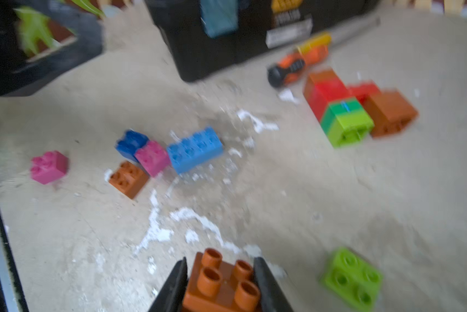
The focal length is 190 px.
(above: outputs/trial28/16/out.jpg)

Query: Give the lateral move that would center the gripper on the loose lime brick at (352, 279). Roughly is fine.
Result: 10 cm to the right
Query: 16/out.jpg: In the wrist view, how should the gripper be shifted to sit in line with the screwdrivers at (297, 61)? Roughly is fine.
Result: 11 cm to the right, then 9 cm up
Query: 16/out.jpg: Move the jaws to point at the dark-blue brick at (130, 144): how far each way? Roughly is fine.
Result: 11 cm to the left, then 0 cm up
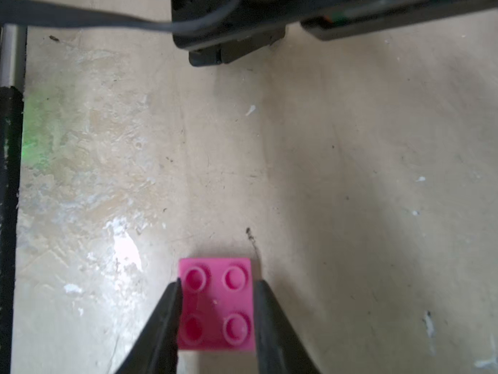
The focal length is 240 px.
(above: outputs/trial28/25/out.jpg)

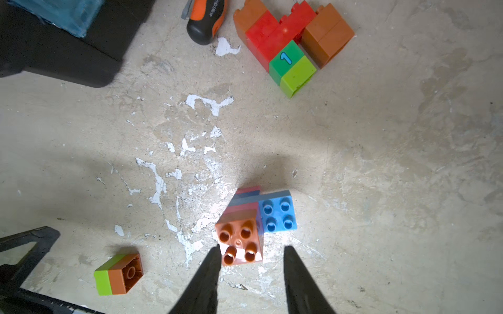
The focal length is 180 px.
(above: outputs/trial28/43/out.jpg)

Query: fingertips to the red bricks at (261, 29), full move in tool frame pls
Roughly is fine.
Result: 1 cm to the right, then 12 cm up, then 15 cm forward
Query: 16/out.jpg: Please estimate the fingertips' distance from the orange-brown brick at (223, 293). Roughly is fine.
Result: 2 cm
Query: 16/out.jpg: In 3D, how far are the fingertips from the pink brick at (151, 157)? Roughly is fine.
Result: 17 cm
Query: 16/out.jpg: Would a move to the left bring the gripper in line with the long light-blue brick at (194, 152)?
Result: Yes
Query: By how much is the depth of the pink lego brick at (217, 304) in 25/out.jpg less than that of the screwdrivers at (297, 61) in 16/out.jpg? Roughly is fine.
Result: 17 cm
